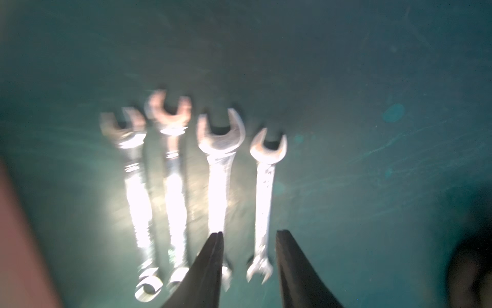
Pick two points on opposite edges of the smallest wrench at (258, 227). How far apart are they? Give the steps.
True size ≈ 12.7 cm
Opposite edges: (253, 274), (268, 147)
Apparent size = sqrt((268 - 253)^2 + (274 - 147)^2) = 128 px
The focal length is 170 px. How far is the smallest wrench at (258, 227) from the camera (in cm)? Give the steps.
Depth = focal length * true size / apparent size = 170 * 12.7 / 128 = 16.9 cm
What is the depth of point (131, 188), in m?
0.141
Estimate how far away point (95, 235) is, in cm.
14.9
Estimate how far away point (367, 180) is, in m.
0.164
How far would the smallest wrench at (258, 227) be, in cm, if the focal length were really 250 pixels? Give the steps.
Depth = focal length * true size / apparent size = 250 * 12.7 / 128 = 24.8 cm
